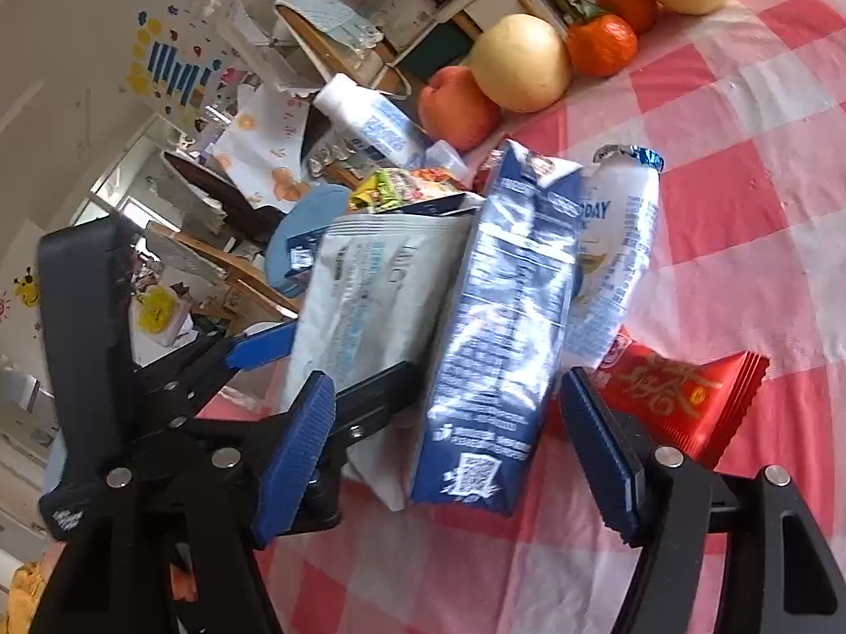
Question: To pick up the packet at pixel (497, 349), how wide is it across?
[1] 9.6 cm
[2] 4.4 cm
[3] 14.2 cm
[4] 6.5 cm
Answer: 2

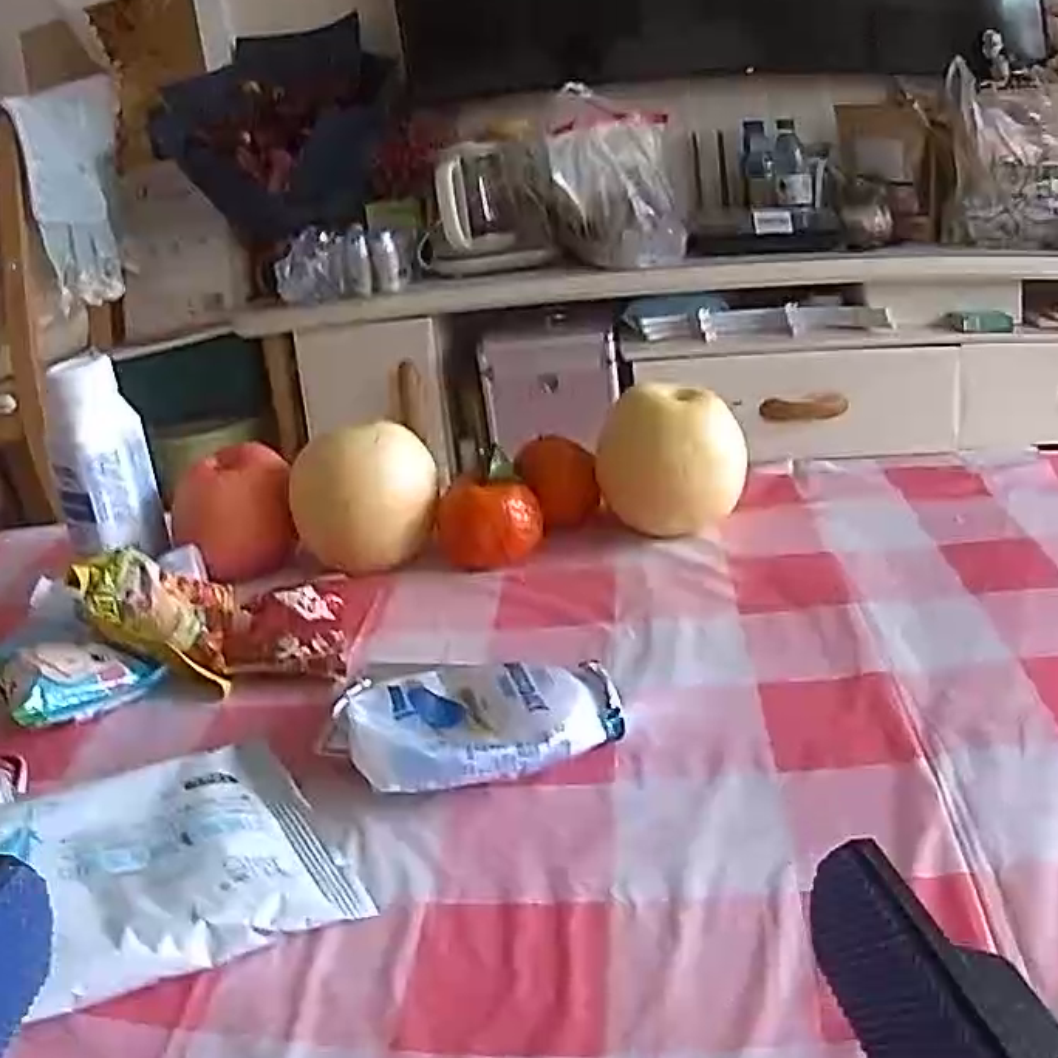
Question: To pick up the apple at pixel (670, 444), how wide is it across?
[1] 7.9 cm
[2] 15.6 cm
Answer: 1

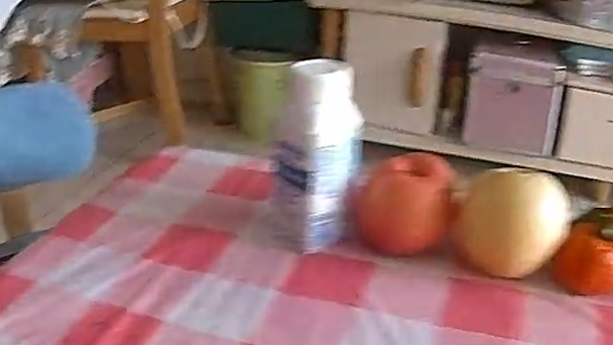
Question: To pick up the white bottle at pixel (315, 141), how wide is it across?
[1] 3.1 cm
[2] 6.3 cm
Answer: 2

